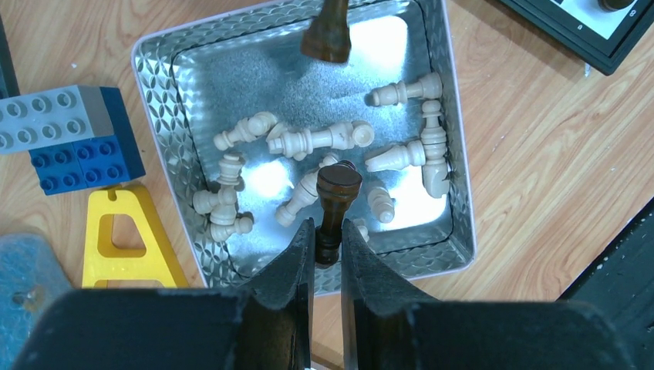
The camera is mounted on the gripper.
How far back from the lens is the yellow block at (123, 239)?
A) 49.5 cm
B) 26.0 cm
B
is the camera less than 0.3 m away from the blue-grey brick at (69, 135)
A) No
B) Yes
B
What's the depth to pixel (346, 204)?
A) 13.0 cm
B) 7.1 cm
A
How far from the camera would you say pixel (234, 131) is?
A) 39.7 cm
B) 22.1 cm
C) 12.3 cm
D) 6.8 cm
B
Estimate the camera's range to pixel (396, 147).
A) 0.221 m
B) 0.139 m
A
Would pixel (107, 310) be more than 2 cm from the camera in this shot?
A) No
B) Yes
B
